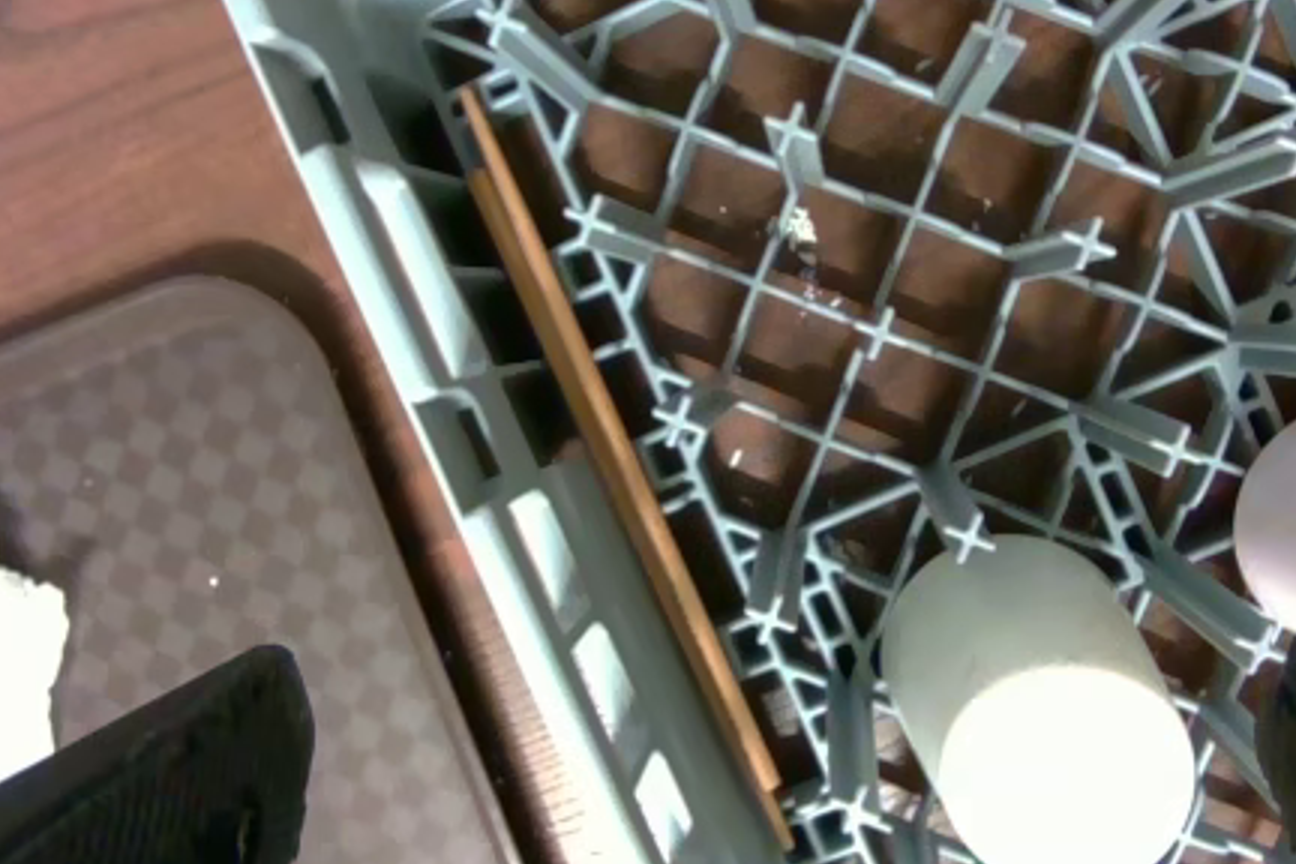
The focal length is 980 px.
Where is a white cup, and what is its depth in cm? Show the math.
Position in the image: (1051, 739)
Opposite edges: (929, 772), (1154, 660)
Span in pixels = √((1154 − 929)² + (772 − 660)²) = 251 px
Real span ≈ 6.0 cm
Depth = focal length × real span ÷ span in pixels = 980 × 6.0 ÷ 251 = 23.4 cm
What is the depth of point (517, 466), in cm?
26.2
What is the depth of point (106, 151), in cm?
34.2
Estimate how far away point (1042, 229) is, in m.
0.306
